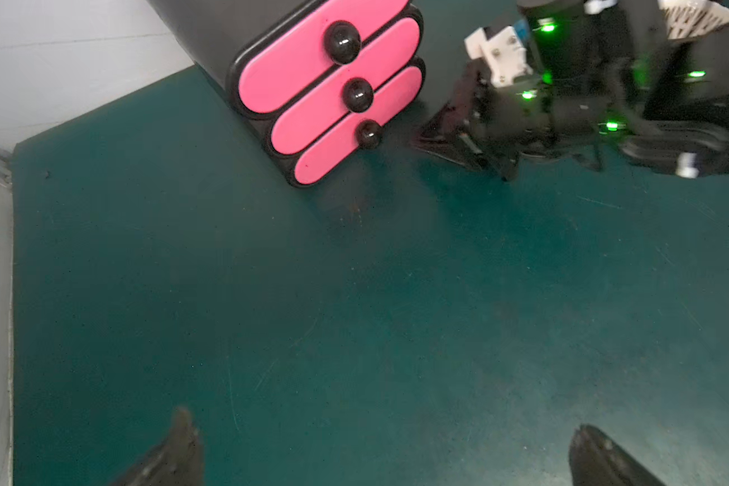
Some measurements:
[INFO] the black knob at (339, 37) lateral offset from jaws (mm): left: 37
[INFO] Image vertical correction to aim the fingers at the black knob at (339, 37): up
[INFO] approach-axis distance from fingertips to the black knob at (339, 37) (mm): 254
